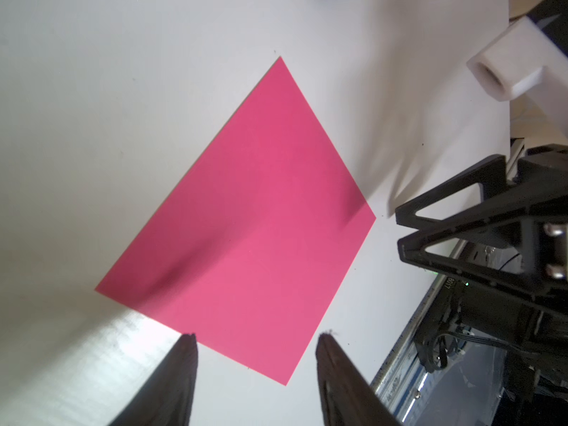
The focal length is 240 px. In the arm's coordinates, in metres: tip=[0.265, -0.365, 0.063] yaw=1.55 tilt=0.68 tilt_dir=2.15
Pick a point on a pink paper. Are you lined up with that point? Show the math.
Pink paper: at (233, 267)
Spot straight below the gripper: (212, 302)
Gap right in the image ~ 0.014 m
Gap up in the image ~ 0.017 m
Image right, in the arm's axes = (cos(yaw), sin(yaw)) = (cos(1.55), sin(1.55)) = (0.021, 1.000)
Image up, in the arm's axes = (-sin(yaw), cos(yaw)) = (-1.000, 0.021)
Move = gap right * image right + gap up * image up = 0.014 * (0.021, 1.000) + 0.017 * (-1.000, 0.021) = (-0.017, 0.014) m
Goal = tip + move = (0.265, -0.365) + (-0.017, 0.014) = (0.248, -0.351) m
Distance to move = sqrt((-0.017)**2 + 0.014**2) = 0.022 m
Lined up (within 0.02 m)? 0.022 >= 0.02, so no
